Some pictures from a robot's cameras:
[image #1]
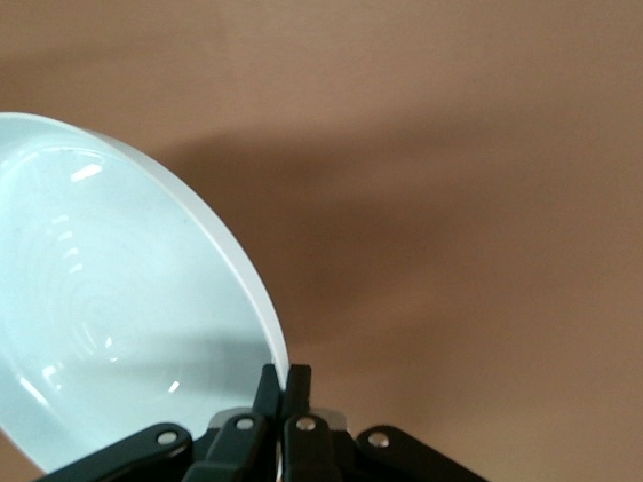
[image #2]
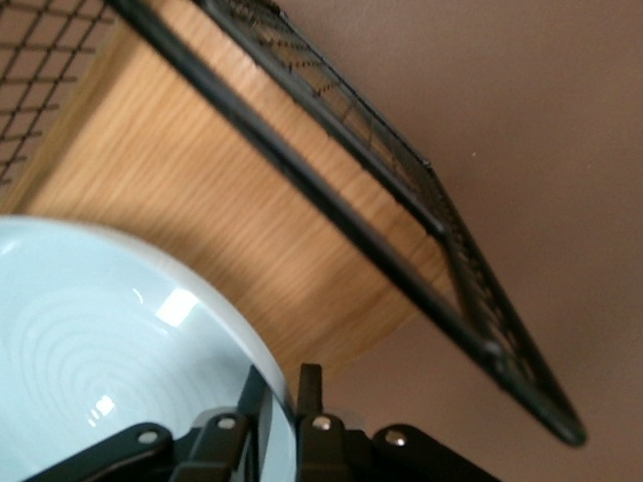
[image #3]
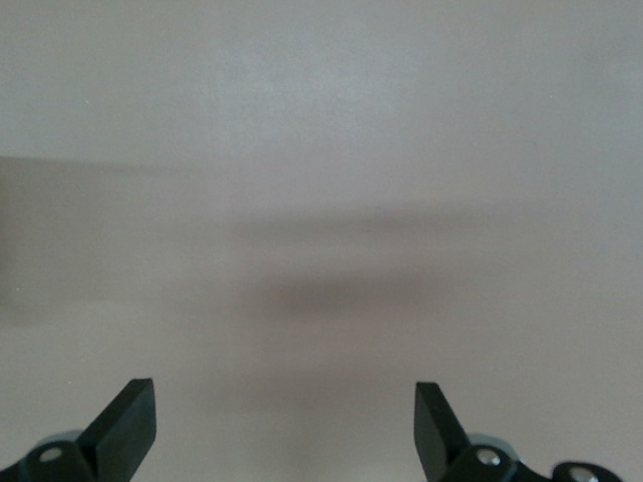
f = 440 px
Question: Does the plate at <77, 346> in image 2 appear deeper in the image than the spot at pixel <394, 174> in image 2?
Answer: yes

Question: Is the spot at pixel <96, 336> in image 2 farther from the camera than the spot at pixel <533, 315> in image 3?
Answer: no

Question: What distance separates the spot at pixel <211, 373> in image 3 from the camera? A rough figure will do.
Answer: roughly 0.58 meters

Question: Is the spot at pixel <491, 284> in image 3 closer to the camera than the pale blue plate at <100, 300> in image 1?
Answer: no

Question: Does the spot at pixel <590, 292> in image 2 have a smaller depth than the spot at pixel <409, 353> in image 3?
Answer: yes

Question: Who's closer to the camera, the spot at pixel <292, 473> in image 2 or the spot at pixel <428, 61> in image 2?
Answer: the spot at pixel <292, 473> in image 2

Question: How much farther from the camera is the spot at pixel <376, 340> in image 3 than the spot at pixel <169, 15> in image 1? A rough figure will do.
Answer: 0.25 meters

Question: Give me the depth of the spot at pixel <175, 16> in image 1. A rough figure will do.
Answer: roughly 0.31 meters

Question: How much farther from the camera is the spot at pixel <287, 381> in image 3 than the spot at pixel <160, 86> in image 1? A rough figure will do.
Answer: 0.25 meters

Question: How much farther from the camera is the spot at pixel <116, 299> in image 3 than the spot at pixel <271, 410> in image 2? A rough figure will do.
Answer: 0.40 meters

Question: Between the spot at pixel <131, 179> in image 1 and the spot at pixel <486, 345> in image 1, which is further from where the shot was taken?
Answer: the spot at pixel <486, 345> in image 1

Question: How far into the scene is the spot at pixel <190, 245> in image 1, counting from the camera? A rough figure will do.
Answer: roughly 0.16 meters

